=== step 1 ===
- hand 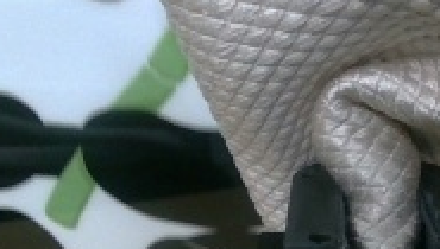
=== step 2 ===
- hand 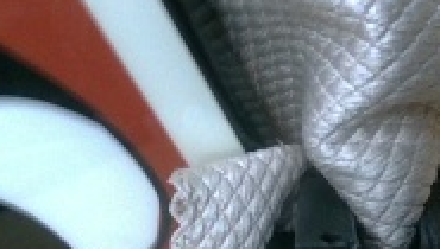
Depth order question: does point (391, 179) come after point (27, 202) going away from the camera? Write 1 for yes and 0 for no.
0

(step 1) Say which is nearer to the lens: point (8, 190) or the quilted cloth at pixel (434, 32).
The quilted cloth at pixel (434, 32).

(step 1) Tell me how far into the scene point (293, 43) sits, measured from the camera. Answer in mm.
85 mm.

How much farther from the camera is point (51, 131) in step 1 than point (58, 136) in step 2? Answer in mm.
33 mm.

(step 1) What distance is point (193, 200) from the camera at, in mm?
129 mm.

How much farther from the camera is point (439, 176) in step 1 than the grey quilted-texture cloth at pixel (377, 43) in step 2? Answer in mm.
22 mm.

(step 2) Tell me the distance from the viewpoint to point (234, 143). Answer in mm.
79 mm.

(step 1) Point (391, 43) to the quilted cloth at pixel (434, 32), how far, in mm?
7 mm.

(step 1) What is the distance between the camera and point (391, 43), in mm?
85 mm.

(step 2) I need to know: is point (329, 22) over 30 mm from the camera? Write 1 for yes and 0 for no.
1

